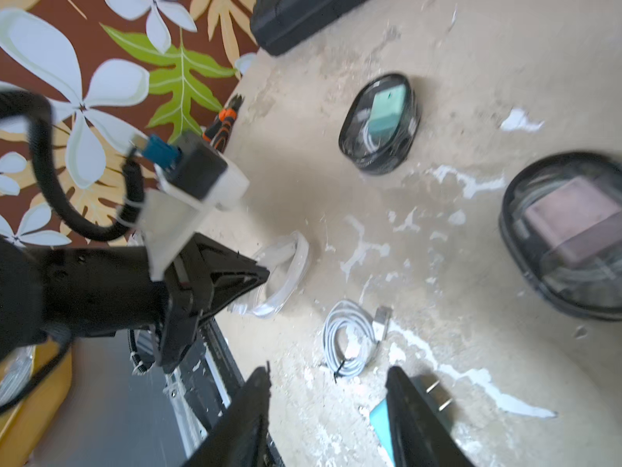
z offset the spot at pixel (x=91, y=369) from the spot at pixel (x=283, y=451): 296 mm
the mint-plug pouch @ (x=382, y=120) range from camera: 284 mm
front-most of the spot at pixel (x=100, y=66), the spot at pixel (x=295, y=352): the spot at pixel (x=295, y=352)
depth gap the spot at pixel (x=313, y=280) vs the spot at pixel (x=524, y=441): 143 mm
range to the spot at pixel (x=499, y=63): 255 mm
